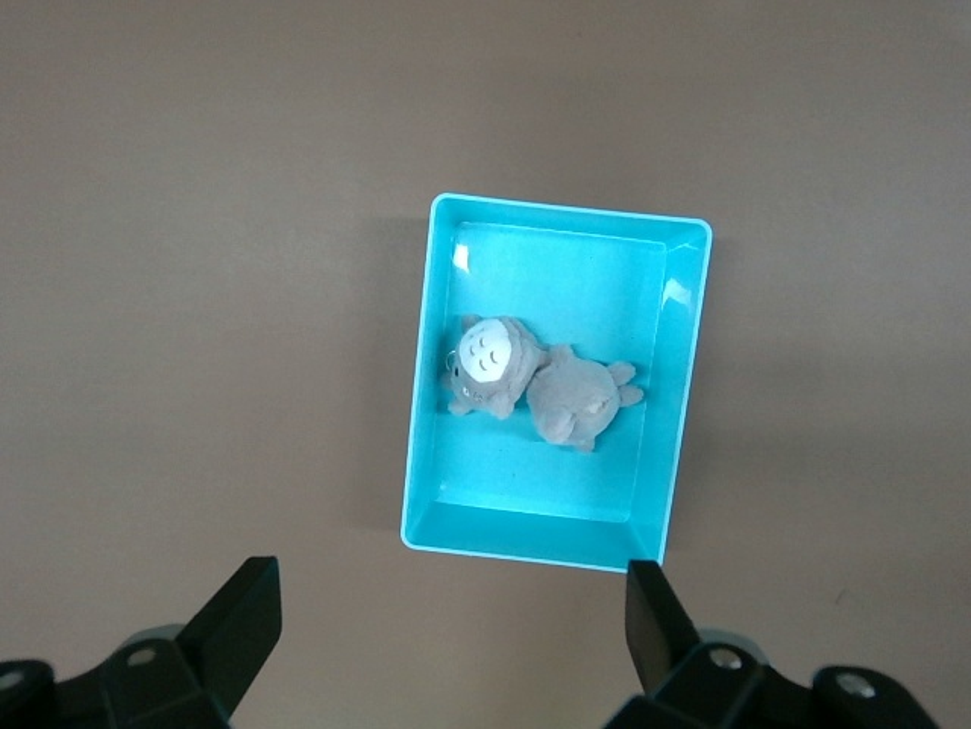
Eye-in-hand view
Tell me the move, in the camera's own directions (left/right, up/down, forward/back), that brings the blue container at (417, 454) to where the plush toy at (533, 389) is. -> Right: 0.110 m, up: 0.062 m and forward: 0.008 m.
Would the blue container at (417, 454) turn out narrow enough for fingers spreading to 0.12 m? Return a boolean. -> False
